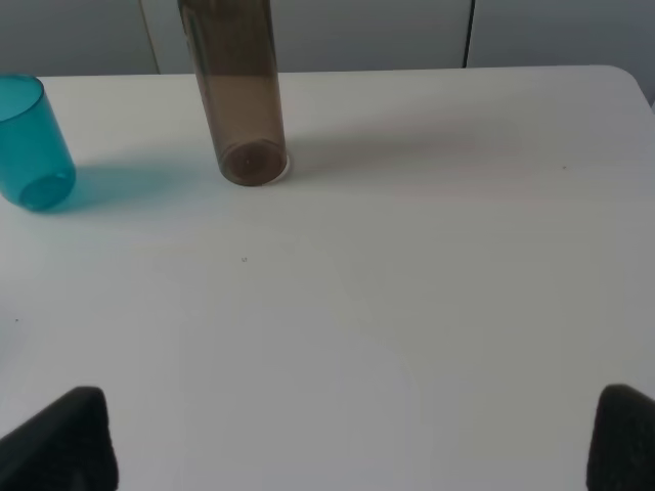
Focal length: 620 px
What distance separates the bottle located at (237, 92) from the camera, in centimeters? 38.9 cm.
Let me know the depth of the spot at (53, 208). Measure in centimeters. 44.3 cm.
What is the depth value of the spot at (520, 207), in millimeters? 436 mm.
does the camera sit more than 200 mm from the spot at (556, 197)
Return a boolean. True
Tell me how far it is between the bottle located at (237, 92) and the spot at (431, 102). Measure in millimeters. 199 mm.
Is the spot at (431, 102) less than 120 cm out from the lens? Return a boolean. True
